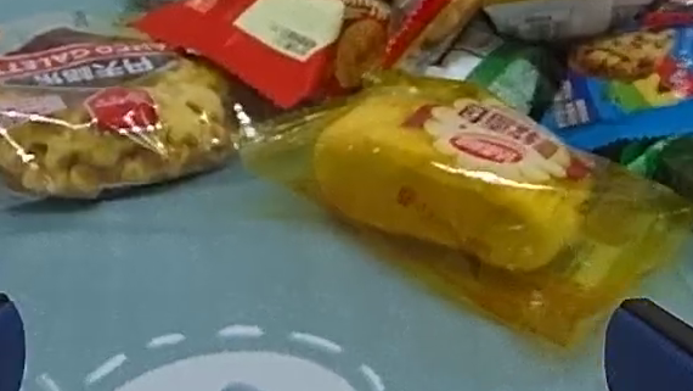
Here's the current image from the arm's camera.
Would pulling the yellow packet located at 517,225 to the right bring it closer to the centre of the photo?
no

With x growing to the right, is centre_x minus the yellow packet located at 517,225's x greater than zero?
no

